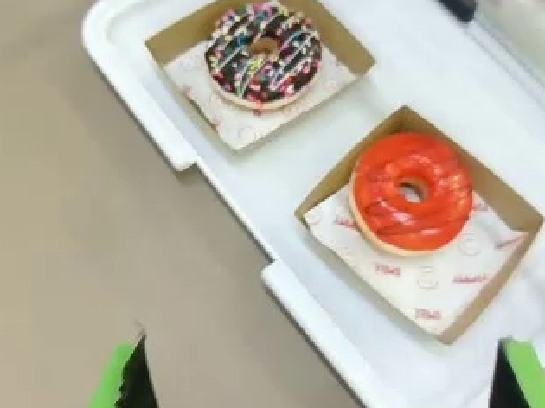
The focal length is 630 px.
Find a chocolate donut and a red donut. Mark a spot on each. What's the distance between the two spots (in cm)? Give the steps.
Chocolate donut: pixel (263, 56), depth ≈ 50.8 cm
Red donut: pixel (409, 182), depth ≈ 46.6 cm
Difference across the image ≈ 15.3 cm
Depth difference = 50.8 − 46.6 = 4.2 cm
Distance = √(difference across the image² + depth difference²) = √(15.3² + 4.2²) = 15.9 cm
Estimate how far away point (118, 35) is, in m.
0.512
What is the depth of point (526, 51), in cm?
31.3
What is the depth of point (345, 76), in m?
0.505
